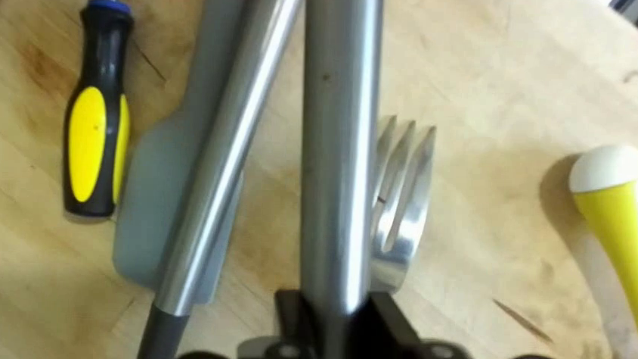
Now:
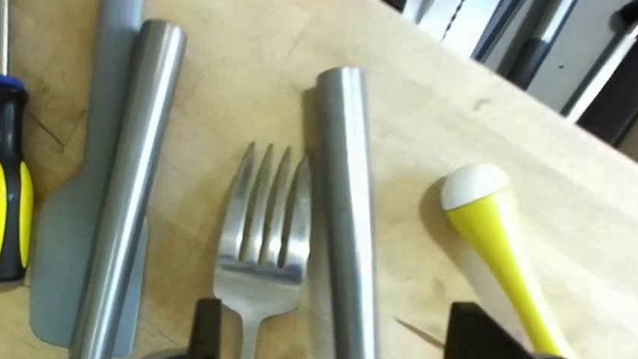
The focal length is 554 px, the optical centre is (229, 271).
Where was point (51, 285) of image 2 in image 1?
[139, 223]
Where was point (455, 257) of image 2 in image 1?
[570, 242]
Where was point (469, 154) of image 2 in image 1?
[608, 131]
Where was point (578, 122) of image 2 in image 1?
out of view
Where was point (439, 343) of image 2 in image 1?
[537, 331]
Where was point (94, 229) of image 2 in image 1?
[189, 172]
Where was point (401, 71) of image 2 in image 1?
[546, 30]
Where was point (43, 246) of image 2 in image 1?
[134, 183]
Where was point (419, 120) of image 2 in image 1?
[557, 88]
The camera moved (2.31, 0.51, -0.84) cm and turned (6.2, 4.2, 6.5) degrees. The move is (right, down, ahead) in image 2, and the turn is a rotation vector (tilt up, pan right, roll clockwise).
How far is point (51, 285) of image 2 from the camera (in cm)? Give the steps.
Match in image 1: (139, 223)
Lens distortion: small
Without the rotation = (139, 223) rotated by (-6.2, -4.2, -6.5) degrees = (96, 296)
Disparity in x = 96 - 51 = 45 px
Pixels from centre = 96 - 229 = -133 px
Depth = (focal length * move right - pixels from centre * move ahead) / disparity = (554 * 2.31 - (-133) * (-0.84)) / 45 = (1279.74 - 111.72) / 45 = 1168.02 / 45 = 26.0 cm
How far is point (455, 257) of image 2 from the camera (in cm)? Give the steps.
Match in image 1: (570, 242)
Lens distortion: small
Without the rotation = (570, 242) rotated by (-6.2, -4.2, -6.5) degrees = (514, 267)
Disparity in x = 514 - 455 = 59 px
Pixels from centre = 514 - 229 = 285 px
Depth = (focal length * move right - pixels from centre * move ahead) / disparity = (554 * 2.31 - 285 * (-0.84)) / 59 = (1279.74 - (-239.4)) / 59 = 1519.14 / 59 = 25.7 cm
